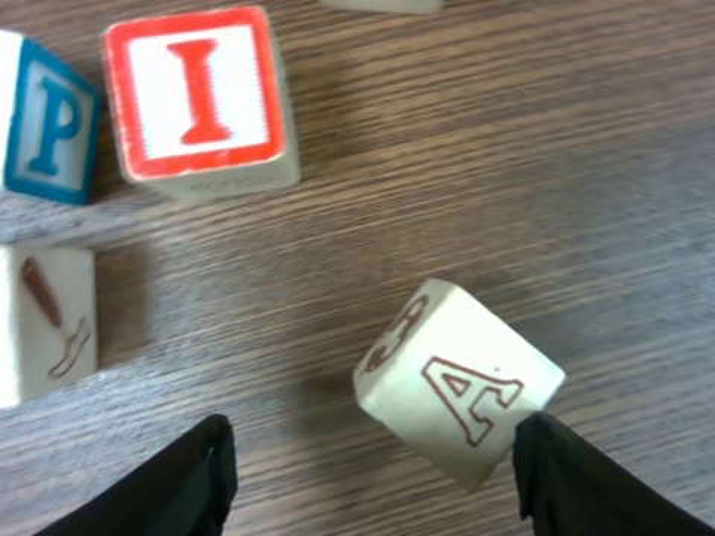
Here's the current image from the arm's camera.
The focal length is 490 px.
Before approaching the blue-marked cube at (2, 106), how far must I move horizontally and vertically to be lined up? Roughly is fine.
left 7 cm, up 6 cm
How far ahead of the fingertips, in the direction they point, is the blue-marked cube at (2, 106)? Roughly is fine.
2 cm
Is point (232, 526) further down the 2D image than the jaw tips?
yes
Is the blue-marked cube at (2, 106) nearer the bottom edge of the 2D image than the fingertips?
no
